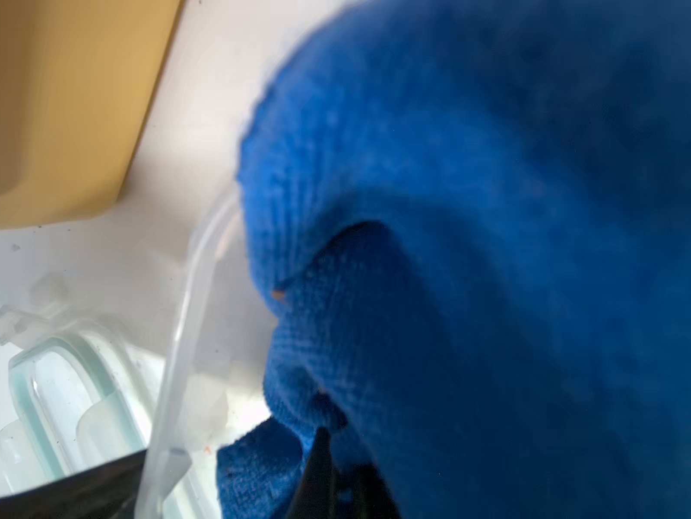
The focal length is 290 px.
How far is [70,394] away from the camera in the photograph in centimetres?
20.2

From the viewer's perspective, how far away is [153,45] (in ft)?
0.311

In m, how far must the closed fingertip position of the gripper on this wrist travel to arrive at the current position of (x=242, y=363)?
0.059

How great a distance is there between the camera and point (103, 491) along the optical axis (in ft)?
0.264

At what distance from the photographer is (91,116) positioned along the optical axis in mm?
94

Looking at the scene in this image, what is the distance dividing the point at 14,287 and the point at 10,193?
0.176 meters

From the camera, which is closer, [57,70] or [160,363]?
[57,70]

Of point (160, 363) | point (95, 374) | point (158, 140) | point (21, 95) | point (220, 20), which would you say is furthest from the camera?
point (95, 374)

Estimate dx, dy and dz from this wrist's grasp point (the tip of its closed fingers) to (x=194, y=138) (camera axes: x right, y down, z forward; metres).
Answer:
(-0.057, -0.093, 0.015)

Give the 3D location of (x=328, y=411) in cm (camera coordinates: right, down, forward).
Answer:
(-0.5, 4.0, 8.1)

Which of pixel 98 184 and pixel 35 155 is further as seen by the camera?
pixel 98 184

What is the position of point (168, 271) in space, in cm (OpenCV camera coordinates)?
(-8.3, 0.5, 13.4)

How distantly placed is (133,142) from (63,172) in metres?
0.026

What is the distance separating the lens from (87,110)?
3.60 inches

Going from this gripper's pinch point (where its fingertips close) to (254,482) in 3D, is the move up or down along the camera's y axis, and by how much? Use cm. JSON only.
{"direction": "down", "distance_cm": 2.3}

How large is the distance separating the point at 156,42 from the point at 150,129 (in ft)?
0.111

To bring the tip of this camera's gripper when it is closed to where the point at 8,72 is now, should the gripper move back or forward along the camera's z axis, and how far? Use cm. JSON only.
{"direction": "back", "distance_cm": 2.7}

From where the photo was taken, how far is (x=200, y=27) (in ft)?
0.324

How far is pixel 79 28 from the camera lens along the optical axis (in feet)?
0.246

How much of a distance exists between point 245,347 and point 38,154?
93mm

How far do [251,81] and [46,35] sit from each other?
5.0cm

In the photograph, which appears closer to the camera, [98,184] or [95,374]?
[98,184]

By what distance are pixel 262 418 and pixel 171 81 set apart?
13.7cm

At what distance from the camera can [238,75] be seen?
97mm

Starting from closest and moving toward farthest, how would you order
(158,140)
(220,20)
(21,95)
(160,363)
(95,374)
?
1. (21,95)
2. (220,20)
3. (158,140)
4. (160,363)
5. (95,374)

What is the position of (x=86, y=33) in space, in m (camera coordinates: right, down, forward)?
(-0.071, -0.058, 0.077)

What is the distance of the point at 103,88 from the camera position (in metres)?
0.091
